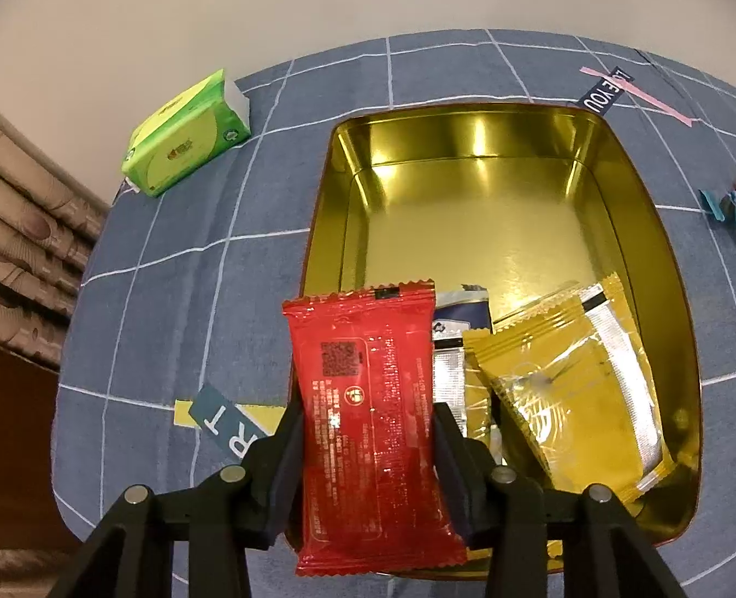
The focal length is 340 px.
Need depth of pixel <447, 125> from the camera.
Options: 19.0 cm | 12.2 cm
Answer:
19.0 cm
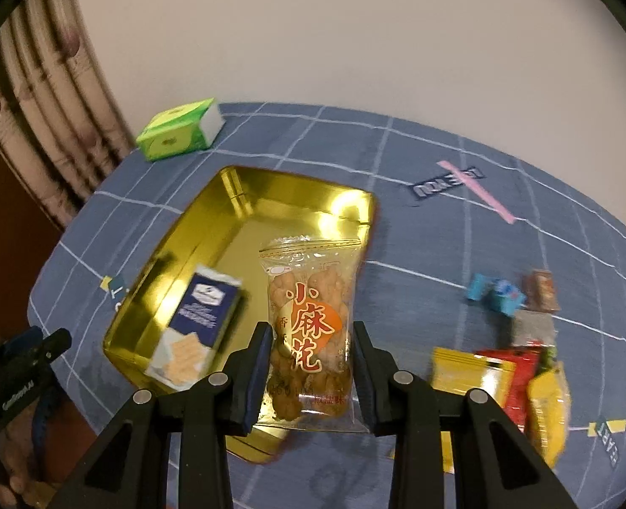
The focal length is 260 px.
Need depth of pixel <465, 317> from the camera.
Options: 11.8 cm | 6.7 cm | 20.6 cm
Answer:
20.6 cm
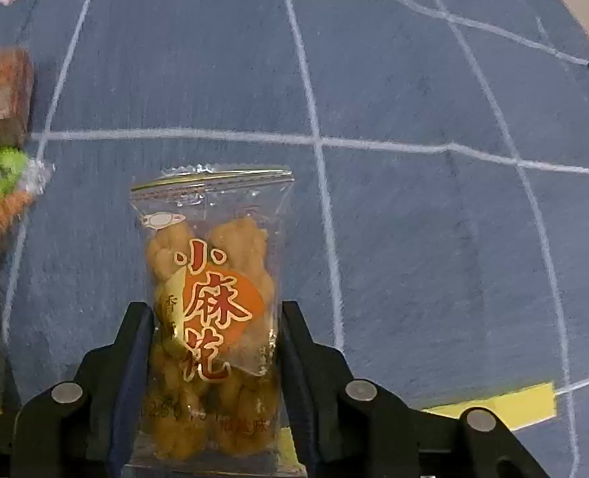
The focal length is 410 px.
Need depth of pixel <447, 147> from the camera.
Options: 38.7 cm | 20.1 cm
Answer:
20.1 cm
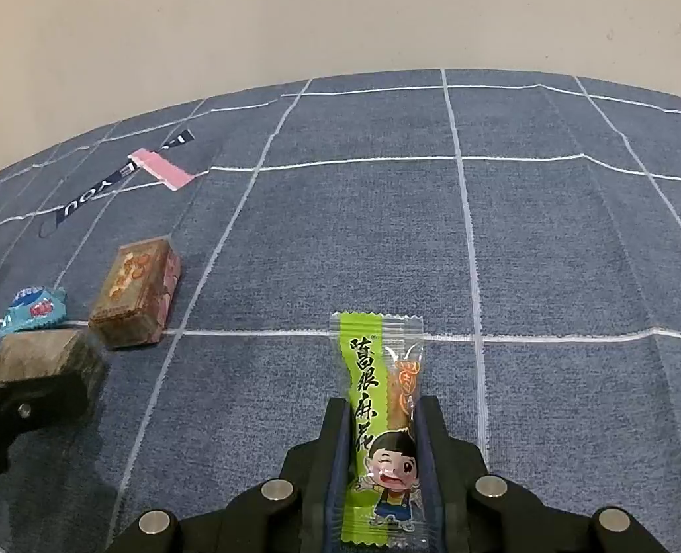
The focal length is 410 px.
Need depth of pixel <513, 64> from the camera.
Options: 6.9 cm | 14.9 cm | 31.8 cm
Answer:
31.8 cm
